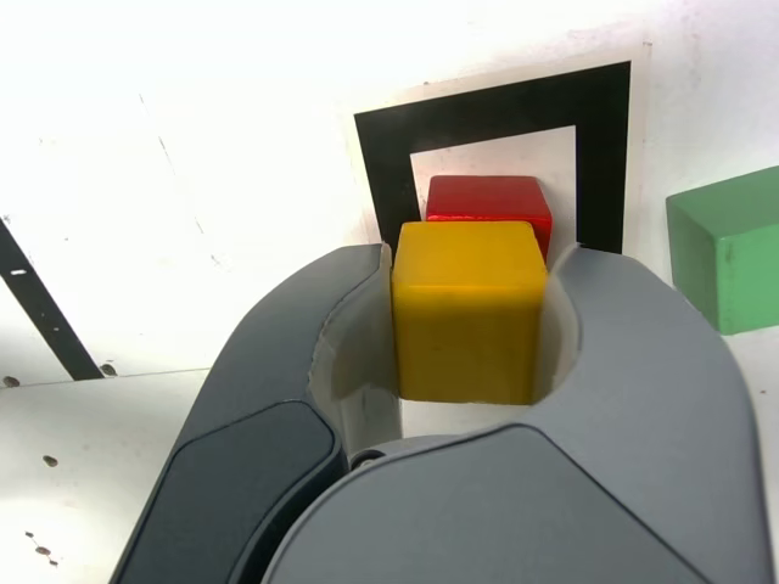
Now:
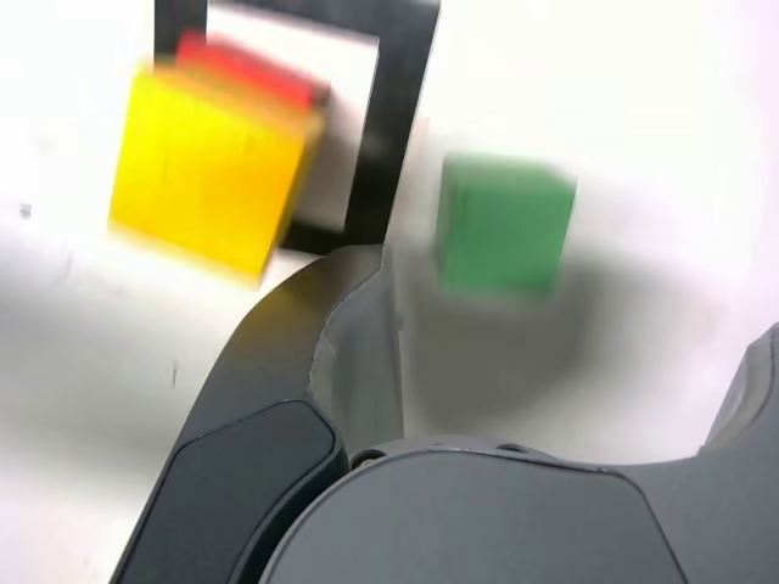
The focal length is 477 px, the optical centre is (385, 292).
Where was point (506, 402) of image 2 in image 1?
out of view
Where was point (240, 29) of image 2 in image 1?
[446, 167]
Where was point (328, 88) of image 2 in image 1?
[534, 183]
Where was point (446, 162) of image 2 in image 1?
[669, 205]
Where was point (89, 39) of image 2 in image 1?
[328, 222]
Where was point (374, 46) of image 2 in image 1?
[571, 134]
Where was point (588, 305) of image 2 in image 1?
out of view
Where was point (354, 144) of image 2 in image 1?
[572, 219]
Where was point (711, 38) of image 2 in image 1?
out of view
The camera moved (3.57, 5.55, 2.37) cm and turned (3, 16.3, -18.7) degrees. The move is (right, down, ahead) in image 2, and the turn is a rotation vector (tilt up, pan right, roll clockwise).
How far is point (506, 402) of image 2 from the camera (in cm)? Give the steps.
Match in image 1: out of view, so can't triangulate
Depth ≈ 24.3 cm
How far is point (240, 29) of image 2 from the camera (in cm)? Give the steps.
Match in image 1: (446, 167)
Lens distortion: small
With the camera's turn undone = (446, 167) rotated by (-3, -16.3, 18.7) degrees = (344, 198)
Disparity in y = 198 − 29 = 169 px
Pixels from centre = 198 − 292 = -94 px
Depth = (focal length × move down − pixels from centre × move ahead) ÷ disparity = (477 × 5.55 − (-94) × 2.37) ÷ 169 = (2647.35 − (-222.78)) ÷ 169 = 2870.13 ÷ 169 = 17.0 cm
